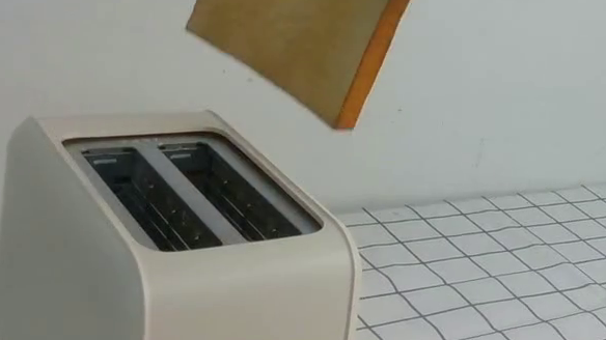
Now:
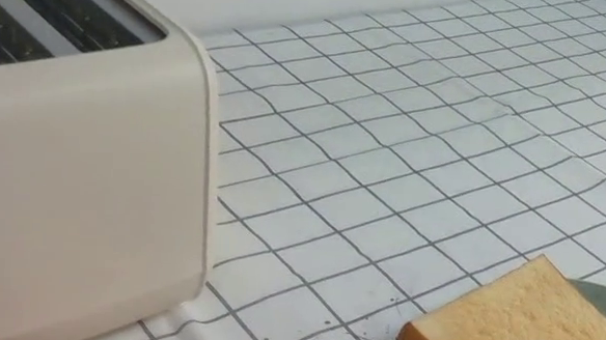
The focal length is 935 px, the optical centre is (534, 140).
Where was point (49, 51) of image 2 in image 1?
[217, 237]
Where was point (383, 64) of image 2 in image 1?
[498, 247]
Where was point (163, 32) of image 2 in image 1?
[319, 223]
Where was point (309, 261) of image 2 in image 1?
out of view
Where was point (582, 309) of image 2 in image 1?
out of view
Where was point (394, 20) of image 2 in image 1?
[508, 202]
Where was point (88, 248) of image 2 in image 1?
out of view
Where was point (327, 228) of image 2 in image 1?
out of view
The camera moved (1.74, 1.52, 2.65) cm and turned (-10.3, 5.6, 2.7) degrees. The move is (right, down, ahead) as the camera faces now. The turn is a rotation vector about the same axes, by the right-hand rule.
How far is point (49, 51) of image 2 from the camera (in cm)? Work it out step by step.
In image 1: (217, 237)
Lens distortion: small
Corrected for the turn = (217, 237) rotated by (10.3, -5.6, -2.7) degrees = (114, 86)
Shift in x = 114 − 49 = 65 px
Pixels from centre = 114 − 534 = -420 px
Depth = (focal length × move right − pixels from centre × move ahead) ÷ shift = (935 × 1.74 − (-420) × 2.65) ÷ 65 = (1626.9 − (-1113)) ÷ 65 = 2739.9 ÷ 65 = 42.2 cm
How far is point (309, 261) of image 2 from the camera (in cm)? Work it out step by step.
In image 1: out of view, so can't triangulate
Estimated depth ≈ 58.2 cm
